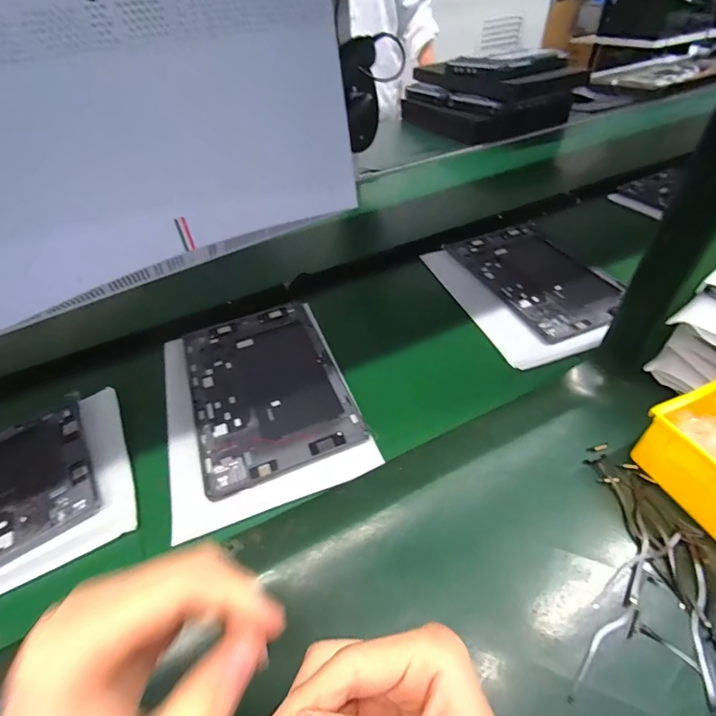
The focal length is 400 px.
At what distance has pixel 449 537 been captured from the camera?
34.1 cm

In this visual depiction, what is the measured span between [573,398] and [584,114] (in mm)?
1051

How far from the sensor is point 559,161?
1037mm

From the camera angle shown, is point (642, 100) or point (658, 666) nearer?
point (658, 666)

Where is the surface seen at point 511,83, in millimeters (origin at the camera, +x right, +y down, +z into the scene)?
(357, -639, 924)

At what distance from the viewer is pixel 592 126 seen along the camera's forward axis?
105.3 centimetres

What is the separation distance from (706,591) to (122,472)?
1.670 feet

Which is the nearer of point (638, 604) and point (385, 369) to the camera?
point (638, 604)

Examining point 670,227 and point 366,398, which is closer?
point 670,227

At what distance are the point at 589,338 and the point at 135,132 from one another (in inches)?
21.42

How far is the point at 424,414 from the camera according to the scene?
0.424m

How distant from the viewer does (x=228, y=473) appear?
0.391 metres

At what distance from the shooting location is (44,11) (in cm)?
29.5

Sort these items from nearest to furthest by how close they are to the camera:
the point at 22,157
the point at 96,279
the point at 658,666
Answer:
1. the point at 658,666
2. the point at 22,157
3. the point at 96,279

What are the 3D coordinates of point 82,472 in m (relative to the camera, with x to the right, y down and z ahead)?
(-0.278, 0.115, 0.399)

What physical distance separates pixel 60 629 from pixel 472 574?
0.281m

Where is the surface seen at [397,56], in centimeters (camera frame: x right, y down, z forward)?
(15.0, -115.8, 151.9)

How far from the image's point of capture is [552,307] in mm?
527

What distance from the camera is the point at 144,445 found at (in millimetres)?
421

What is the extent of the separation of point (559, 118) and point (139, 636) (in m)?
1.284

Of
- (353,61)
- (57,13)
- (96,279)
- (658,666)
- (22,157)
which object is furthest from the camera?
(353,61)

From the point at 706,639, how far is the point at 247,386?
0.452 metres

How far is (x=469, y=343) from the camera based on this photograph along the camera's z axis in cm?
49.8
